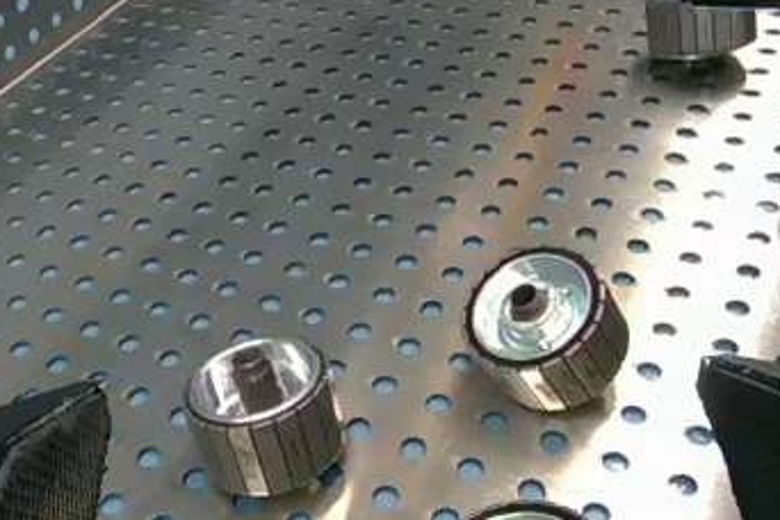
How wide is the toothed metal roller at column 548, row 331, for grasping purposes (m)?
Approximately 0.034 m.

